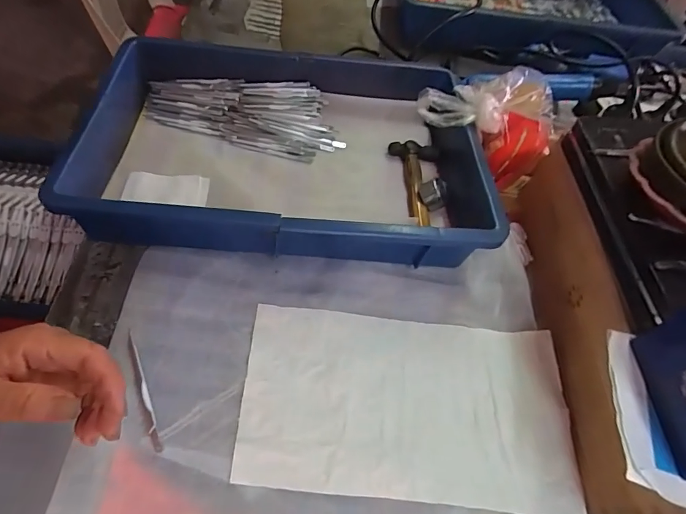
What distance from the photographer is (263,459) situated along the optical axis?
1.007 feet

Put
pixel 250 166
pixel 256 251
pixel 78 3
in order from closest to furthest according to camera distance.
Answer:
1. pixel 256 251
2. pixel 250 166
3. pixel 78 3

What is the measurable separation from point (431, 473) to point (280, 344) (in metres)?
0.159

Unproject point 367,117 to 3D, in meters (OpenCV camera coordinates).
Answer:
(0.031, -0.196, 0.557)

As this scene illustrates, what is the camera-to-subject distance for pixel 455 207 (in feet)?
1.675

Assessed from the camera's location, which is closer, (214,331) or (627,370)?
(627,370)

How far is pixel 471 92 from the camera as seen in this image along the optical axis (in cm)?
48.0

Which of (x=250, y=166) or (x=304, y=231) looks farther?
(x=250, y=166)

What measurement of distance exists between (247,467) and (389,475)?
4.36 inches

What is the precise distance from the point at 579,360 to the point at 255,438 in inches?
11.16

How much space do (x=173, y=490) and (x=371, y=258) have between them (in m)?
0.271

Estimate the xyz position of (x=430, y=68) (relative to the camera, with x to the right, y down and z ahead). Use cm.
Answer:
(11.1, -24.8, 53.2)

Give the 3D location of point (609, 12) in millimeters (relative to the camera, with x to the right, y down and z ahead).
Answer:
(487, -456, 792)

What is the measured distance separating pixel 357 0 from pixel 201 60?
1.414 ft

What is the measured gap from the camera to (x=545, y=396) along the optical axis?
37.6cm

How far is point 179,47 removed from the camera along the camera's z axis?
493mm

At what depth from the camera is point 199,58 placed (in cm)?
49.7

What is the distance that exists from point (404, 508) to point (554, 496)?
0.394 feet

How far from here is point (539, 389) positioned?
37.9cm

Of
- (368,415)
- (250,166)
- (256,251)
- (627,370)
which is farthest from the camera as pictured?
(250,166)

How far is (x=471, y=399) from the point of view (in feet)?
1.197

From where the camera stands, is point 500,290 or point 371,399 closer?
point 371,399

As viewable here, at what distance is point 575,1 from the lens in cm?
82.7
